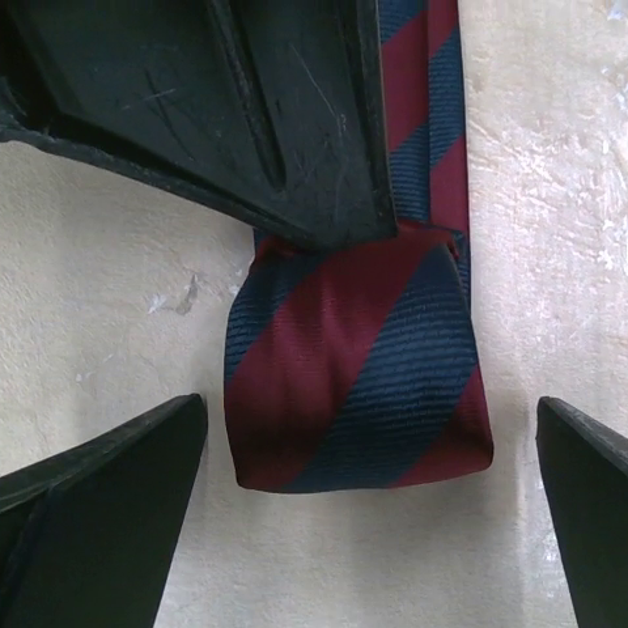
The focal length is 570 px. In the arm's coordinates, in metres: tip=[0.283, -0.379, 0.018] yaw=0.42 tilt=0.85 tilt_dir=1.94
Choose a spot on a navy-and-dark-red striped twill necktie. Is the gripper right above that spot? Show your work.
Navy-and-dark-red striped twill necktie: at (355, 408)
Where the gripper would land: (367, 409)
Gap right in the picture ~ -0.003 m
Gap up in the picture ~ 0.007 m
Picture right, in the arm's axes = (cos(yaw), sin(yaw)) = (cos(0.42), sin(0.42)) = (0.913, 0.408)
Picture up, in the arm's axes = (-sin(yaw), cos(yaw)) = (-0.408, 0.913)
Move = gap right * picture right + gap up * picture up = -0.003 * (0.913, 0.408) + 0.007 * (-0.408, 0.913) = (-0.006, 0.005) m
Goal = tip + move = (0.283, -0.379) + (-0.006, 0.005) = (0.277, -0.374) m
Length of the move = sqrt((-0.006)**2 + 0.005**2) = 0.008 m
Lined up (within 0.02 m)? 0.008 < 0.02, so yes
